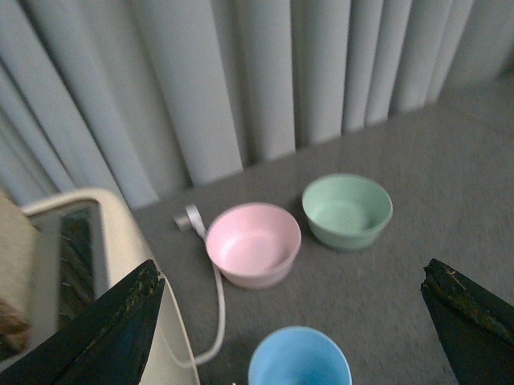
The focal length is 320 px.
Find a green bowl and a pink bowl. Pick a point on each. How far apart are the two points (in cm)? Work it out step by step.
Green bowl: at (347, 206), depth ≈ 48.6 cm
Pink bowl: at (254, 240), depth ≈ 45.0 cm
Offset across the image ≈ 14.8 cm
Depth offset = 48.6 − 45.0 = 3.6 cm
Straight-line distance = √(offset across the image² + depth offset²) = √(14.8² + 3.6²) = 15.2 cm
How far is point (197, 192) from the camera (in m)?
0.555
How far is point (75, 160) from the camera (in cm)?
42.8
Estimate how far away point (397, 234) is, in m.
0.440
